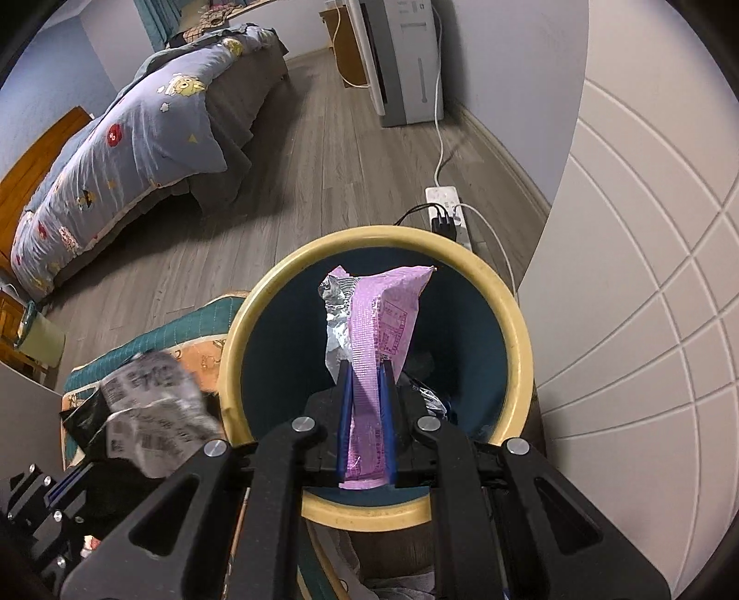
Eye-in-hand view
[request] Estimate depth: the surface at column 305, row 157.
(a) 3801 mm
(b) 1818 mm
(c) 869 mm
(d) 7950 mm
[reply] (c) 869 mm
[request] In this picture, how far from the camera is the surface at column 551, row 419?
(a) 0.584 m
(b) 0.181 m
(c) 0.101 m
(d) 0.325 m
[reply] (d) 0.325 m
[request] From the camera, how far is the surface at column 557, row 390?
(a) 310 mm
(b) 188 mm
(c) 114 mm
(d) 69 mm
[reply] (a) 310 mm
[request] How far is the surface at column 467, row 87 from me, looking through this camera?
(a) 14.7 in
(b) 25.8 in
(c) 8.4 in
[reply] (b) 25.8 in
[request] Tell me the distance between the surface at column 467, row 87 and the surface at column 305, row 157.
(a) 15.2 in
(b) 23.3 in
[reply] (b) 23.3 in
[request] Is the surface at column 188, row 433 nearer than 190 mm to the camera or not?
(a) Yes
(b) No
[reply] (a) Yes
